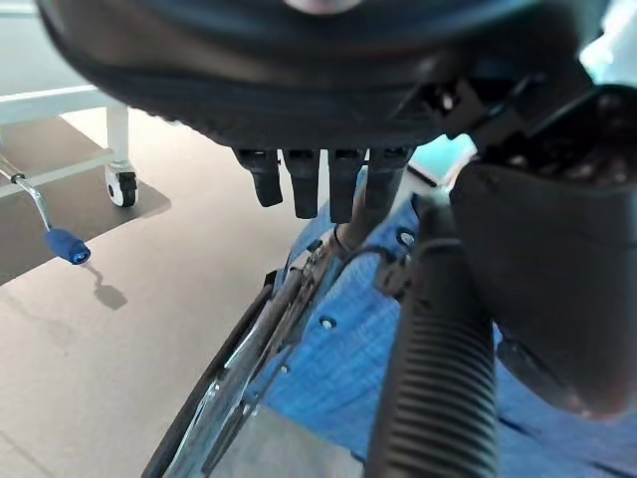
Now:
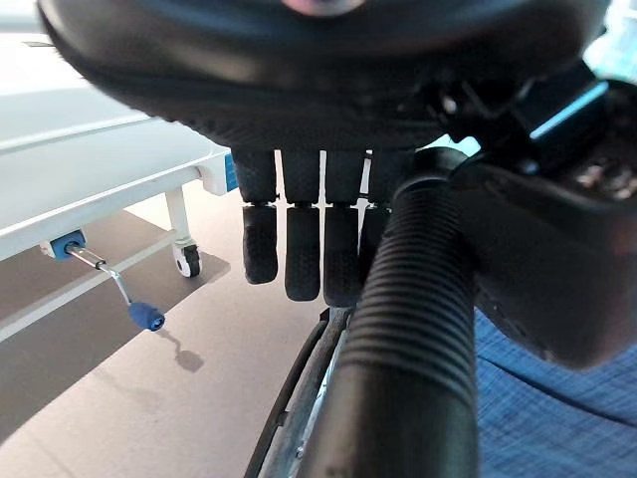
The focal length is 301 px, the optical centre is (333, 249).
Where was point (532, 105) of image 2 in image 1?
on the gripper
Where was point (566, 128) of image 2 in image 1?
on the gripper
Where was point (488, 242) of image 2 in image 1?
on the gripper
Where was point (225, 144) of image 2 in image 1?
on the gripper
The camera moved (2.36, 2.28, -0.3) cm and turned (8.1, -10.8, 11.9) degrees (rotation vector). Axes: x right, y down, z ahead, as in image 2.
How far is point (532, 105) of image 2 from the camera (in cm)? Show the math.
In image 1: it moves with the camera, so can't triangulate
Depth by eye ~ 5.2 cm
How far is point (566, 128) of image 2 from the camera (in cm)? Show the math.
In image 1: it moves with the camera, so can't triangulate
Depth by eye ~ 5.0 cm
